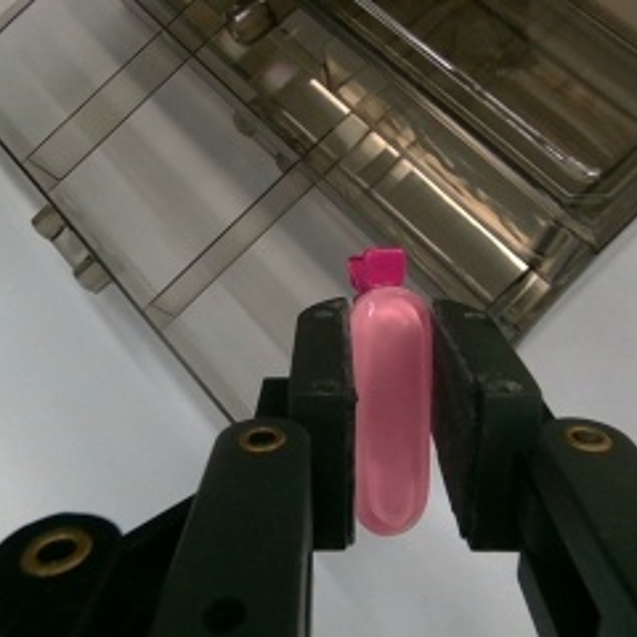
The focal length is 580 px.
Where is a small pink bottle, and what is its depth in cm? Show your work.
Position in the image: (388, 319)
Edge pixels: (391, 250), (391, 534)
Size in pixels = 534 - 250 = 284 px
Actual size ≈ 5.0 cm
Depth = focal length × actual size / size in pixels = 580 × 5.0 / 284 = 10.2 cm
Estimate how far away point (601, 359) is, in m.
0.200
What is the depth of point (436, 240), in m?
0.219
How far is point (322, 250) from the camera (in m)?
0.223
